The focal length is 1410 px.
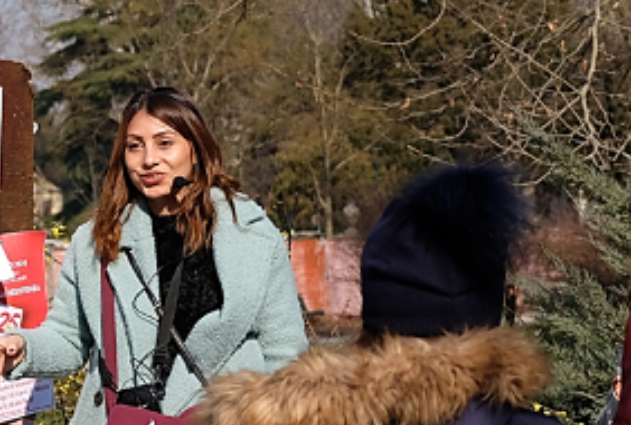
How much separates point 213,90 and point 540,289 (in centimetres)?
2154

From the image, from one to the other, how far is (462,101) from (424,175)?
6319 millimetres

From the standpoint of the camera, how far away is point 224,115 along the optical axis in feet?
96.9

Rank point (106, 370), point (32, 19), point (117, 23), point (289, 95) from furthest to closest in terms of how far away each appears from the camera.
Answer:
point (32, 19) > point (117, 23) > point (289, 95) > point (106, 370)

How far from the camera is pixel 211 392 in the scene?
2.23 m

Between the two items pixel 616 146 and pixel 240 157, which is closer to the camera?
pixel 616 146

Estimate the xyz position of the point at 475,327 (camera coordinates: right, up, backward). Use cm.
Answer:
(25, -18, -217)

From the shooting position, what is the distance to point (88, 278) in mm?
3731

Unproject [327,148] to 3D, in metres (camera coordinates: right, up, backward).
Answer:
(0.23, 1.17, -25.83)

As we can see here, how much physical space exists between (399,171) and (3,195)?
803 inches

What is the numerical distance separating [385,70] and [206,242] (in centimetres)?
1600

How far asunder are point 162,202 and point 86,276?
0.28m

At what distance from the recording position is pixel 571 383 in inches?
257

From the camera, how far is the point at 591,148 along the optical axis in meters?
7.59

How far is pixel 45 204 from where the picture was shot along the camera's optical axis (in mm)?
41243

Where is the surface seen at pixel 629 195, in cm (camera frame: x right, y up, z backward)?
(156, 8, -698)

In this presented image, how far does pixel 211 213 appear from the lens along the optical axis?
12.1ft

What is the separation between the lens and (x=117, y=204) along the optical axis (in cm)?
373

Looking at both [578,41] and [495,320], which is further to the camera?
[578,41]

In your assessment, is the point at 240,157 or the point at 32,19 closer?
the point at 240,157

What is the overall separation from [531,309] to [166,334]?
184 inches

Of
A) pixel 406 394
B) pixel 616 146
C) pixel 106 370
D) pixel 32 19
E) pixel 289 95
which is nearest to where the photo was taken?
pixel 406 394

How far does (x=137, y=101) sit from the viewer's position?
12.3ft
